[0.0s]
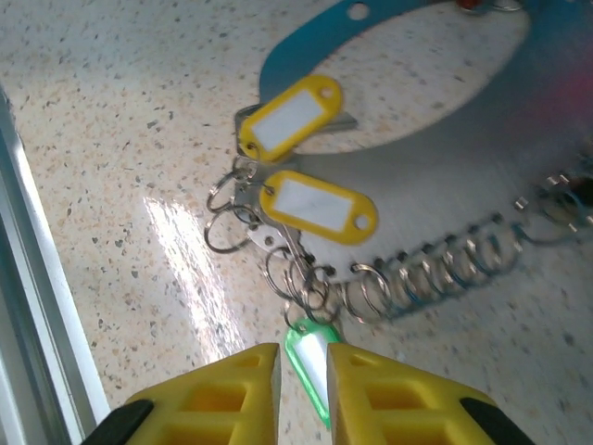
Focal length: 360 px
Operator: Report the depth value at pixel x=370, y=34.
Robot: approx. 6.2 inches
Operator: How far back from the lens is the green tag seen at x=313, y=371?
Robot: approx. 5.8 inches
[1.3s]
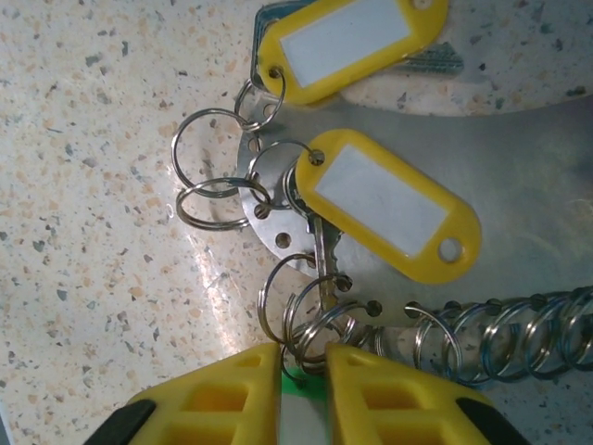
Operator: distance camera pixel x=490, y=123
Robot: approx. 3.6 inches
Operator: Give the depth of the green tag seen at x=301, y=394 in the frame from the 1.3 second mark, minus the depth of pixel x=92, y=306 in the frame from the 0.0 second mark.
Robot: -2.6 inches
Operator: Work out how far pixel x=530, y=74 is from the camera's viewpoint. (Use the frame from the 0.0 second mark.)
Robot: approx. 5.7 inches
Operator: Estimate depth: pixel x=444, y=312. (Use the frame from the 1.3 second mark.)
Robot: approx. 3.7 inches
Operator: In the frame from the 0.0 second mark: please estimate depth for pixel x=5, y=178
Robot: approx. 7.4 inches
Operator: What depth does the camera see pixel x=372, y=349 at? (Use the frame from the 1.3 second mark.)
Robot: approx. 3.9 inches
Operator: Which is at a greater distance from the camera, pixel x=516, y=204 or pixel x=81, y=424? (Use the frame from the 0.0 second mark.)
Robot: pixel x=81, y=424
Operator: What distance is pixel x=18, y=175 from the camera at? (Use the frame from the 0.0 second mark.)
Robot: approx. 7.4 inches
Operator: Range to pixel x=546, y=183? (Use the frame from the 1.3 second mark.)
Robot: approx. 3.5 inches
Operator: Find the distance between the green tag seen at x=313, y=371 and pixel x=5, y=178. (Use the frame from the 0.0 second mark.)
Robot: approx. 7.3 inches
